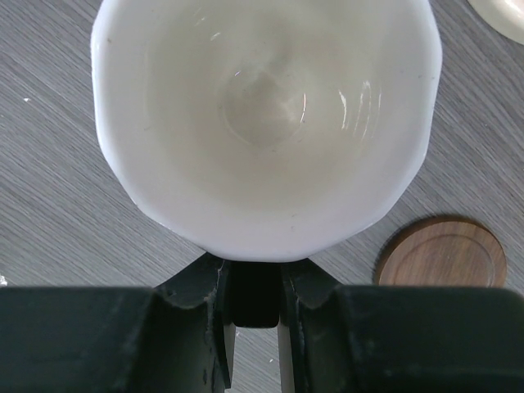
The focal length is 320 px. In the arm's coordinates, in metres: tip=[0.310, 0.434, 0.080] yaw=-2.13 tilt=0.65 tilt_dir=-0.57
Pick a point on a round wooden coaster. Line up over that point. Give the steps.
Round wooden coaster: at (443, 253)
Going straight down, the gripper lands at: (257, 234)
Offset right in the image ~ 0.125 m
Offset up in the image ~ -0.034 m
Image right, in the arm's axes = (cos(yaw), sin(yaw)) = (cos(-2.13), sin(-2.13)) = (-0.531, -0.848)
Image up, in the arm's axes = (-sin(yaw), cos(yaw)) = (0.848, -0.531)
Move = offset right * image right + offset up * image up = 0.125 * (-0.531, -0.848) + (-0.034) * (0.848, -0.531) = (-0.095, -0.088) m
Target = tip + move = (0.310, 0.434) + (-0.095, -0.088) = (0.215, 0.346) m
Length of the move = sqrt((-0.095)**2 + (-0.088)**2) = 0.129 m
Lined up to begin with (within 0.02 m)? 0.129 >= 0.02, so no
